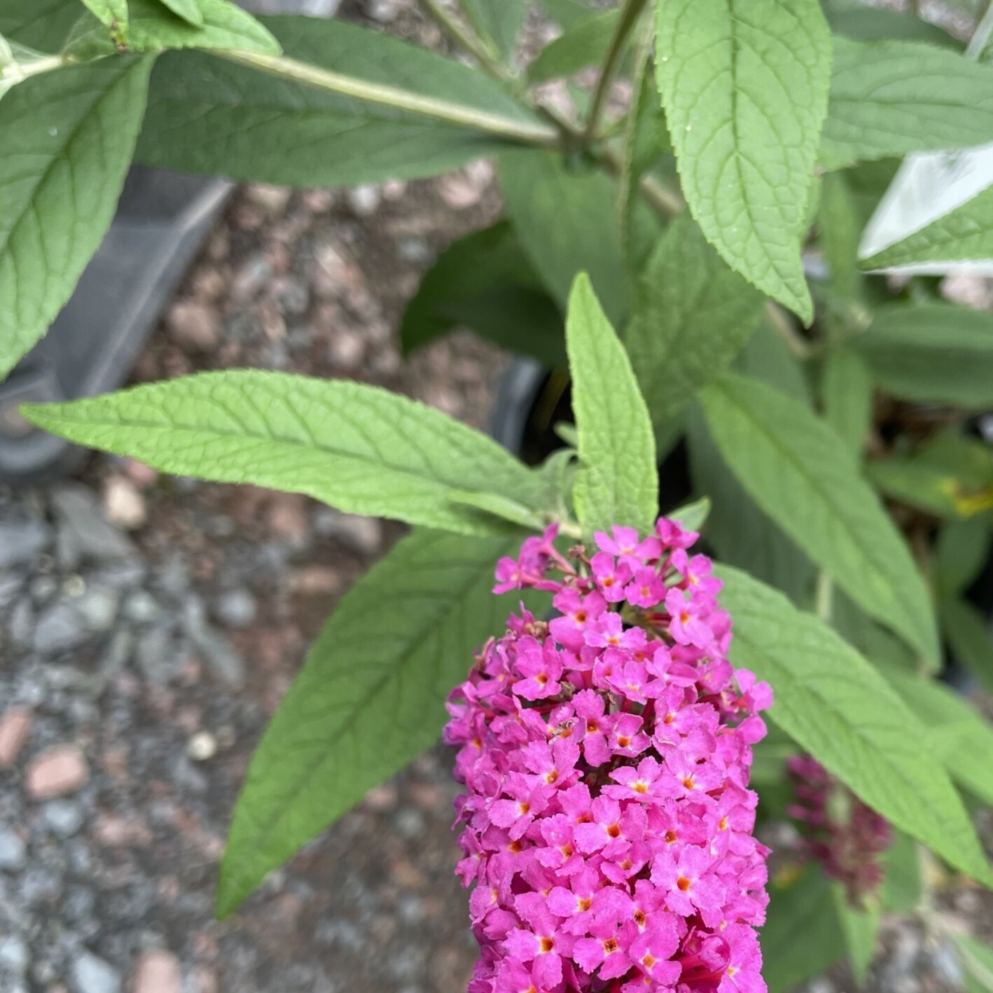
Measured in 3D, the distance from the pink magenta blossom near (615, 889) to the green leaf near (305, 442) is 10.0 cm.
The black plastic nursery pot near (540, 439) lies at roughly 60.9 cm from the camera.
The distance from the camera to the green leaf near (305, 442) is 32.0 cm.
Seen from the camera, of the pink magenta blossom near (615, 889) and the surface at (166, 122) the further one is the surface at (166, 122).
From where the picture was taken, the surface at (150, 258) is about 64.8 cm away.
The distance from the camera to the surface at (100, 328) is 63.8 cm.
